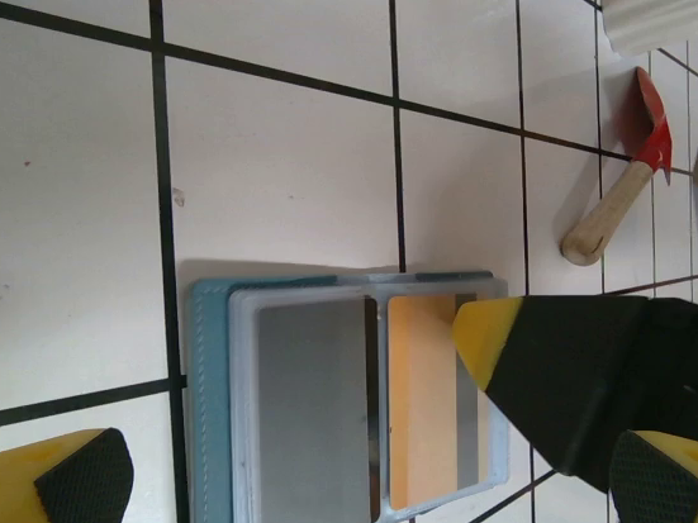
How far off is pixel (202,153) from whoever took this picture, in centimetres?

15.8 cm

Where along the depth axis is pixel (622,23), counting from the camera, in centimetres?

33.8 cm

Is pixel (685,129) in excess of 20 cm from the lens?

yes

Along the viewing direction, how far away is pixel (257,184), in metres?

0.170 m

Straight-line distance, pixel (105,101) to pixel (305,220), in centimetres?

7.3 cm

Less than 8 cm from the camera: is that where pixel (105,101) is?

no

